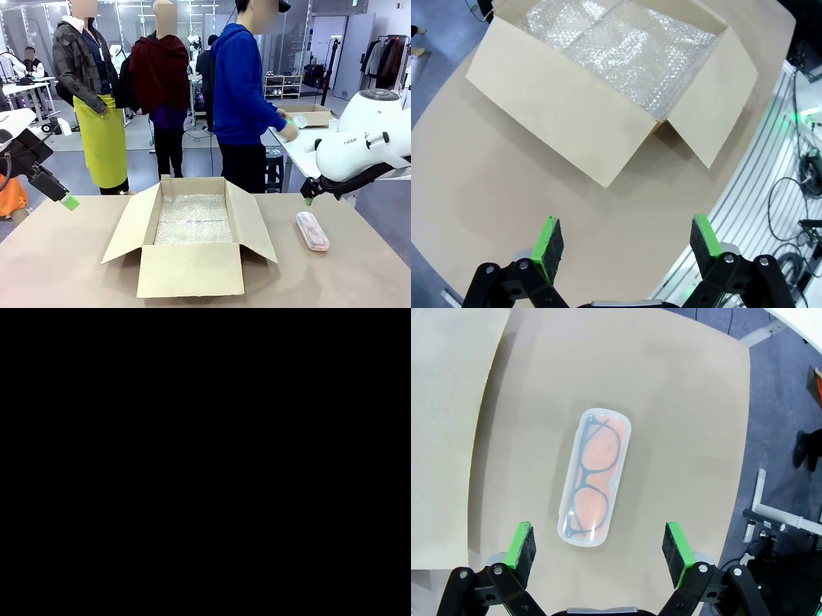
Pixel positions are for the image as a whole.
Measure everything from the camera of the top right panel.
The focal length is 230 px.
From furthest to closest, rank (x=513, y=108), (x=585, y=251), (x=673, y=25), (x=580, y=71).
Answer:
(x=673, y=25)
(x=585, y=251)
(x=513, y=108)
(x=580, y=71)

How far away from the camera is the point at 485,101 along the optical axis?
15.58 inches

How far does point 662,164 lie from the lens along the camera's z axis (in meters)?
0.409

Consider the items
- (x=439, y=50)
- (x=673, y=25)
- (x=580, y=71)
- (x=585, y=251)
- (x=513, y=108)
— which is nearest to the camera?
(x=580, y=71)

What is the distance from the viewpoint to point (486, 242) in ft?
1.181

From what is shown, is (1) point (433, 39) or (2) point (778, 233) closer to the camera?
(2) point (778, 233)

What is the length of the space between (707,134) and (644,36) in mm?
242

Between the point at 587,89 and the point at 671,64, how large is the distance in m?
0.193

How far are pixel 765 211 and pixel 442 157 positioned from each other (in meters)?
0.814

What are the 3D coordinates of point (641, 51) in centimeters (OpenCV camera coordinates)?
(5.0, -20.6, 42.0)

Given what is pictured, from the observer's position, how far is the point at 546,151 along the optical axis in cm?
39.4

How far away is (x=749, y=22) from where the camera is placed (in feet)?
1.599

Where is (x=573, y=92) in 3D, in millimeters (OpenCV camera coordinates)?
(-62, -93, 323)

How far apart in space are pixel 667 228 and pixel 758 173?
372mm

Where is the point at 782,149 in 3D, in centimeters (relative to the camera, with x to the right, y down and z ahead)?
(51.7, -2.6, 59.9)

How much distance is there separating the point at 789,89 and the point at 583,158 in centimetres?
75.6

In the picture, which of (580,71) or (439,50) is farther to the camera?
(439,50)

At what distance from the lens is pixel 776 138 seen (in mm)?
600

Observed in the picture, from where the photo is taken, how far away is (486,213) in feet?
1.206

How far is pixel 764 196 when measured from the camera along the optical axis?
569mm

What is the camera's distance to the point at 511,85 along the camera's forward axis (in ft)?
1.115

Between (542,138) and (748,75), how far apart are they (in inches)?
15.47

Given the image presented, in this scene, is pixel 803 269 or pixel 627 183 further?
pixel 803 269
